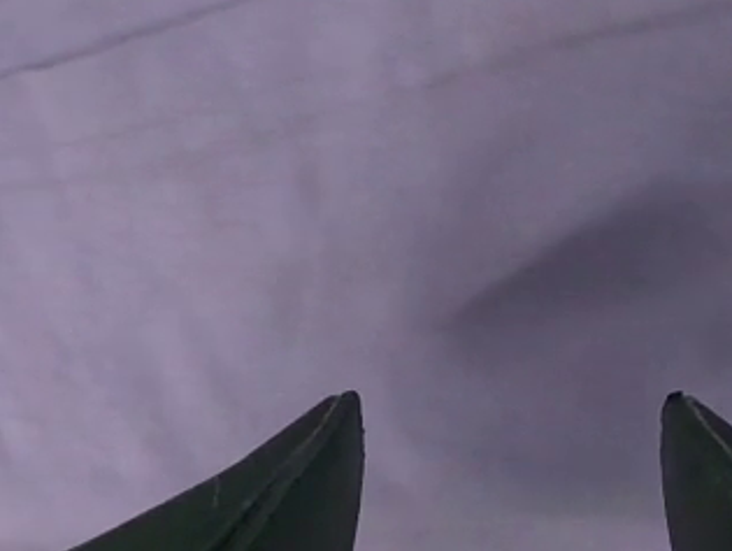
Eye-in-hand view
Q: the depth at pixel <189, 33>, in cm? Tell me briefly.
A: It's 15.9 centimeters away.
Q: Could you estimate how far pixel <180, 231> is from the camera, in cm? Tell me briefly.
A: Looks like 17.7 centimeters.
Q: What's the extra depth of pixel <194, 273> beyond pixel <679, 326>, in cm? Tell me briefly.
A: 2.4 centimeters farther.
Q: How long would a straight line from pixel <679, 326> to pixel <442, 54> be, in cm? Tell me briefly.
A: It's about 6.2 centimeters.
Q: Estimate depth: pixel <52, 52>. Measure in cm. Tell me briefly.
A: Maybe 17.0 centimeters.
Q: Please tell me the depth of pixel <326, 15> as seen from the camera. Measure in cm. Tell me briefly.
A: I'd estimate 15.2 centimeters.
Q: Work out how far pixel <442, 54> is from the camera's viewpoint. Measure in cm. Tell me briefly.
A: Maybe 15.0 centimeters.
